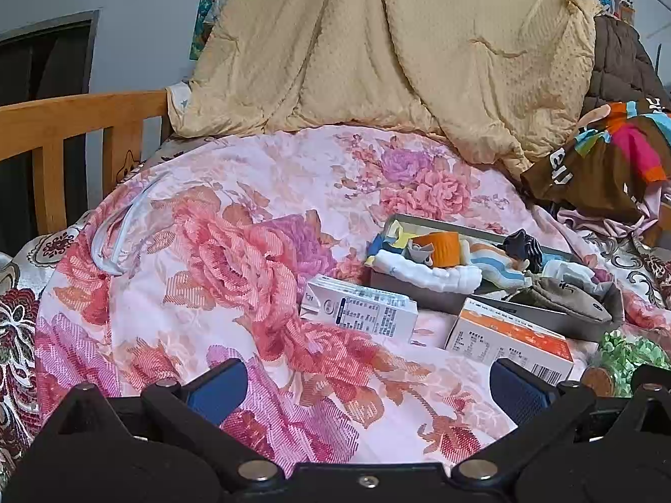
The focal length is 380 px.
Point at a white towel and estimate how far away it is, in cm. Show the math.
Location: (429, 272)
Edge pixels: (371, 265), (480, 283)
Span in the image = sqrt((480 - 371)^2 + (283 - 265)^2) = 110 px
Actual span: about 12.5 cm
Distance = focal length * actual span / span in the image = 380 * 12.5 / 110 = 43.2 cm
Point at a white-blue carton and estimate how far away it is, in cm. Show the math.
Location: (359, 312)
Edge pixels: (304, 292), (415, 323)
Span in the image = sqrt((415 - 304)^2 + (323 - 292)^2) = 115 px
Actual span: about 11.3 cm
Distance = focal length * actual span / span in the image = 380 * 11.3 / 115 = 37.3 cm
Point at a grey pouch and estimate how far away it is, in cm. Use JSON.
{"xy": [565, 302], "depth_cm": 43.3}
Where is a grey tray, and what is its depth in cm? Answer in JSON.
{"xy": [595, 329], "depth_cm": 41.1}
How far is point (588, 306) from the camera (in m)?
0.411
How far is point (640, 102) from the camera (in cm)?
79.4
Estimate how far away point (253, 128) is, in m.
0.808
